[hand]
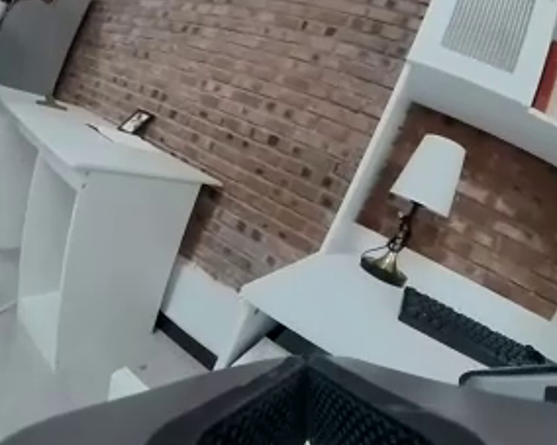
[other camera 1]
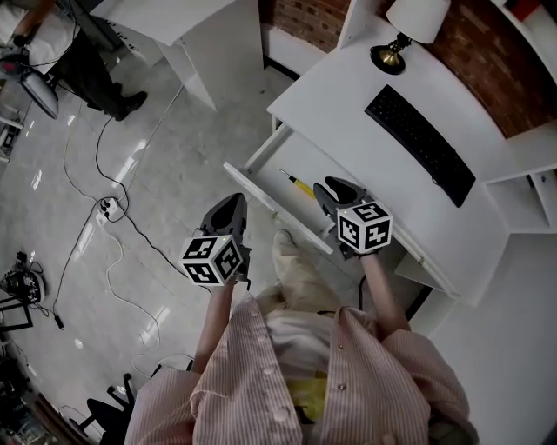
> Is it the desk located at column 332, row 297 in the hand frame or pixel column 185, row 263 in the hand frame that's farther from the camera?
Pixel column 185, row 263 in the hand frame
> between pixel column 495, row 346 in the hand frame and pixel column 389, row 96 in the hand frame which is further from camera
Pixel column 389, row 96 in the hand frame
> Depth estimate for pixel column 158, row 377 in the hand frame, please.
About 41.3 in
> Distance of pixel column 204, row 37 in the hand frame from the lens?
About 47.2 in
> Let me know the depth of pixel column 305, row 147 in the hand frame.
About 40.7 in
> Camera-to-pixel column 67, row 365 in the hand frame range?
About 33.6 in
